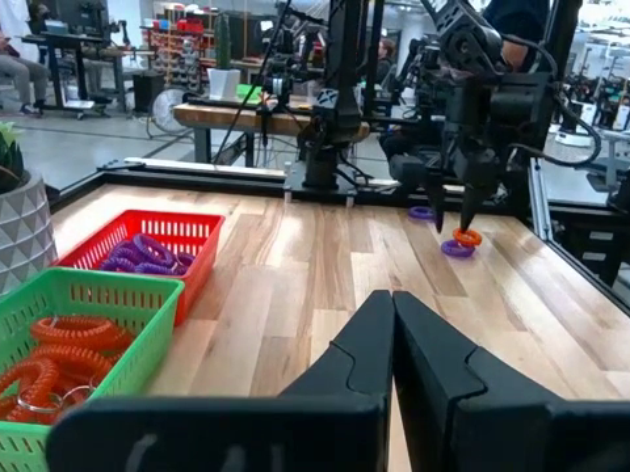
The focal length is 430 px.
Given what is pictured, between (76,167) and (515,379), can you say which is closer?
(515,379)

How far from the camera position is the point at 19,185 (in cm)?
35.1

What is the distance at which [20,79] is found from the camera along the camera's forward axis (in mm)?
3892

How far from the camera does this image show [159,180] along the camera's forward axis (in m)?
0.786

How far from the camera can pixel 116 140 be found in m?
3.666

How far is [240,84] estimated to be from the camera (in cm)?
204.6

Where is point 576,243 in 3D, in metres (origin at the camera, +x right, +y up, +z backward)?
(0.505, -0.014, -0.768)

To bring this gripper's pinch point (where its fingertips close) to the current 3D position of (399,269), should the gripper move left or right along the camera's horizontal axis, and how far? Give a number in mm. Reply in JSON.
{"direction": "right", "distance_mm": 87}

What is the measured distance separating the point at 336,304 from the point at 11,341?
0.267 meters

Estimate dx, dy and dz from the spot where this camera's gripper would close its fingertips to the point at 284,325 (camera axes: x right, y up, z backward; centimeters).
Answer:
(-5.0, -6.5, -29.9)

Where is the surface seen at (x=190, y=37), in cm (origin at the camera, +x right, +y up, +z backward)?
(-95.4, 155.1, -342.9)

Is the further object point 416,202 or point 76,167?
point 76,167

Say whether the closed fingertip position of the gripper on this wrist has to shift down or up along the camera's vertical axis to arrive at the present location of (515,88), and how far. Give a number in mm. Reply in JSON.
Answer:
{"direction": "up", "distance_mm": 200}

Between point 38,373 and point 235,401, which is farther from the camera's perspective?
point 38,373

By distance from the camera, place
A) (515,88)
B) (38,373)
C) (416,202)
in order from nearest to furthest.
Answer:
1. (38,373)
2. (515,88)
3. (416,202)

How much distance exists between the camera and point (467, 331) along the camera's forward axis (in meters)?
0.413

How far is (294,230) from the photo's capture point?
0.626 meters

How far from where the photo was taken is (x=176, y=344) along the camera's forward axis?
37.3cm

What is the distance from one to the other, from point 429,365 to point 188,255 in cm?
45.5

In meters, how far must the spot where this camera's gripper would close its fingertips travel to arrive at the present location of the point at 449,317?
0.354

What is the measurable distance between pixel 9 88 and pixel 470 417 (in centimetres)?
484.6

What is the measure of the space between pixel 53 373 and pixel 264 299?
198mm

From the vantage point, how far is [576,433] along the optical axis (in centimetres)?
3.4

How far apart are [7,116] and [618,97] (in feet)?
17.324

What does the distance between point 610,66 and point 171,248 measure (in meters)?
4.239

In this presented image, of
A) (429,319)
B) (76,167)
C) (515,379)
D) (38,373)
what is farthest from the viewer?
(76,167)

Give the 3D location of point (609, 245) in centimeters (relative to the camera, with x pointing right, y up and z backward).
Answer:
(57.8, -1.9, -77.3)
